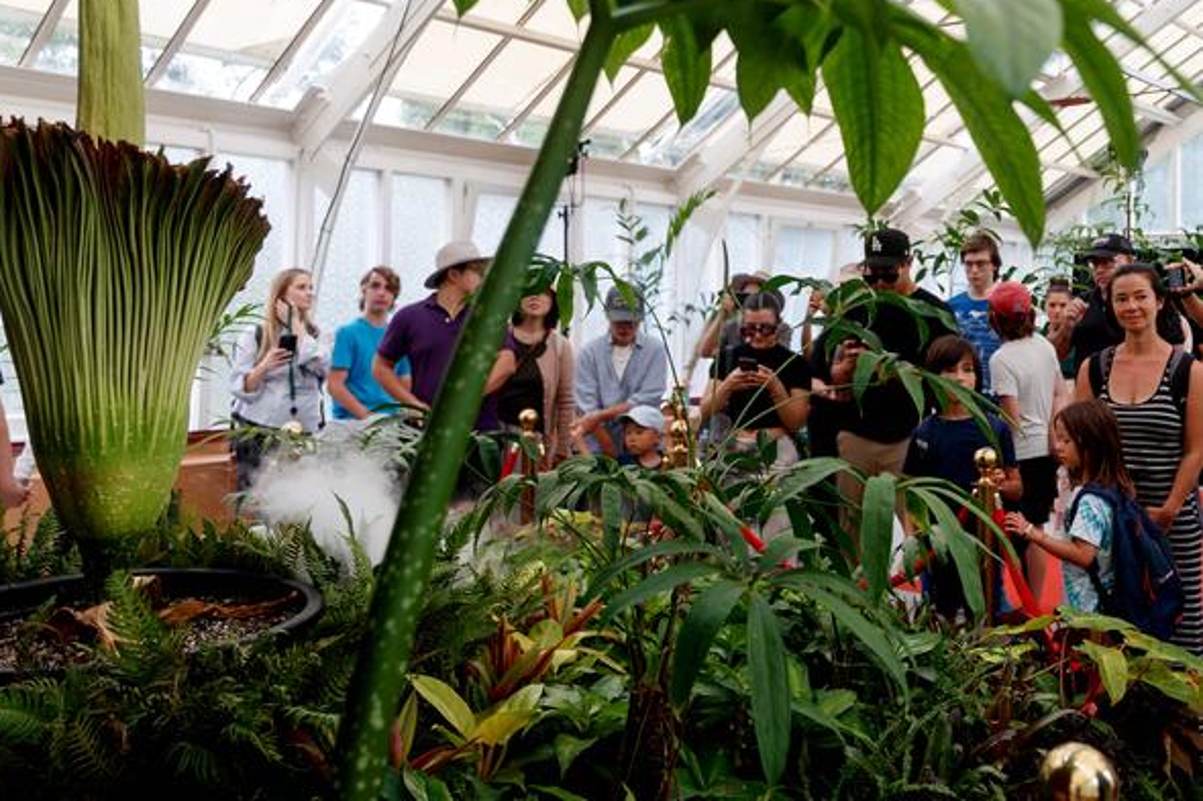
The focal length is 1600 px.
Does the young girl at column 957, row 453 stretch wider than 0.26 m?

yes

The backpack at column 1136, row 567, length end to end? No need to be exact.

0.4 m

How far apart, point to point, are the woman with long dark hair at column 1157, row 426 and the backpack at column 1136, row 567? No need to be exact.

0.7 m

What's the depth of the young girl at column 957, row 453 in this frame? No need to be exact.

4.8 m

